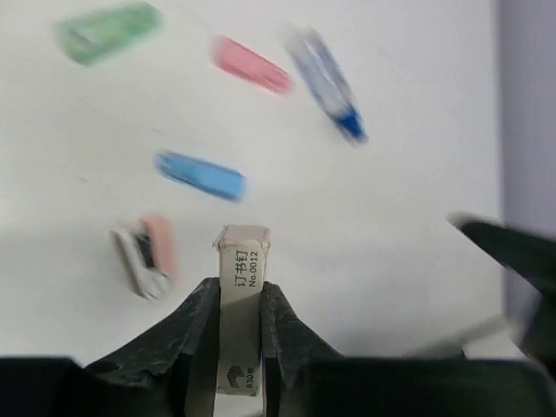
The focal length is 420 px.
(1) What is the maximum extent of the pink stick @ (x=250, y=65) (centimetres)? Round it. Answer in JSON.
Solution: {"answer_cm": 9}
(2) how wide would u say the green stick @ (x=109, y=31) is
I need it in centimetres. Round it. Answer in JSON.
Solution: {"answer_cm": 3}
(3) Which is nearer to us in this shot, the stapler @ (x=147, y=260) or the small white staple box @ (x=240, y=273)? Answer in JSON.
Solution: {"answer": "small white staple box"}
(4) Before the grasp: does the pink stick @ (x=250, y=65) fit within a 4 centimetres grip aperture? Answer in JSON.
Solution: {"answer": true}
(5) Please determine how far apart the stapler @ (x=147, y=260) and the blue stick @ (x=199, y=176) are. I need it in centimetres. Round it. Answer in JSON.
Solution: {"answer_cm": 9}
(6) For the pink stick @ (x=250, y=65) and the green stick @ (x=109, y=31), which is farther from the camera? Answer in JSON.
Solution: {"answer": "pink stick"}
